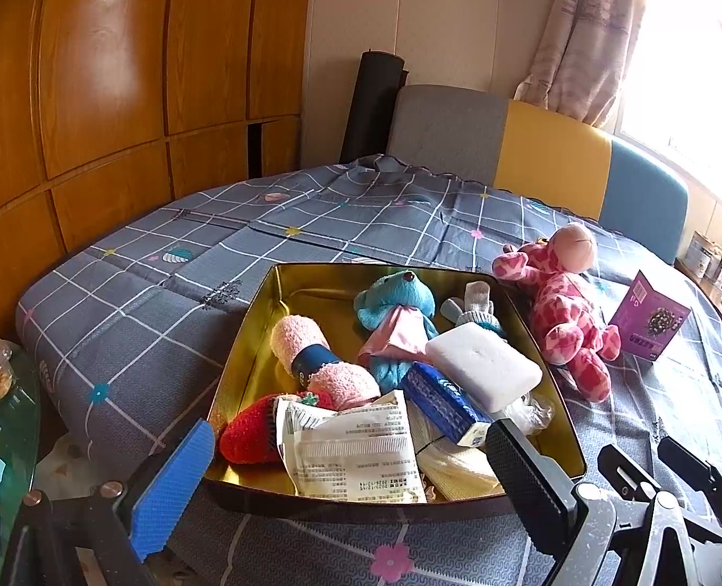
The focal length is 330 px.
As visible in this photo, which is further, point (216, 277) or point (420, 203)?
point (420, 203)

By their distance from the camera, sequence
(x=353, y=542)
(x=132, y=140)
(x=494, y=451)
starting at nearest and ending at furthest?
(x=494, y=451), (x=353, y=542), (x=132, y=140)

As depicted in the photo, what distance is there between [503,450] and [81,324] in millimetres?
487

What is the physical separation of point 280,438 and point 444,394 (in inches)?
4.69

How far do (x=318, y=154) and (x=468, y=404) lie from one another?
141.9cm

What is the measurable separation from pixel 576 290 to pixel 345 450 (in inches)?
12.37

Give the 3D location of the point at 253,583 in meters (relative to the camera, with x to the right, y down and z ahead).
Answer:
(-0.070, 0.189, 0.141)

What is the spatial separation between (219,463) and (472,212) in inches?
28.41

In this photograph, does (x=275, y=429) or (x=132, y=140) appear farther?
(x=132, y=140)

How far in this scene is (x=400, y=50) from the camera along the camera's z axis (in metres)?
1.05

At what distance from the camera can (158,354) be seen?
0.989ft

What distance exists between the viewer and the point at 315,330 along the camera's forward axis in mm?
298

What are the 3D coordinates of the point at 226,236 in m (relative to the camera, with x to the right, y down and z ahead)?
(-0.238, -0.105, 0.544)

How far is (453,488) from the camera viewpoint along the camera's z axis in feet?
0.64

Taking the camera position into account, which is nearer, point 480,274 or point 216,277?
point 480,274

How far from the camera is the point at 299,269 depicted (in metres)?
0.39

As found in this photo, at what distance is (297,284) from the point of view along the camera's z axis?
1.313 ft

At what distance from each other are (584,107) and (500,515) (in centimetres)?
124.0

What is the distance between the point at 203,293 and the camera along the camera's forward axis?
40.1cm

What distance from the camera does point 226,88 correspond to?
869 millimetres

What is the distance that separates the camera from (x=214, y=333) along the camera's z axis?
1.117 ft

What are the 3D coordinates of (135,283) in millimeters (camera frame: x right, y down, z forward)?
(-338, -23, 408)

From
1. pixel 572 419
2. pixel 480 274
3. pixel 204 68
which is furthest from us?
pixel 204 68
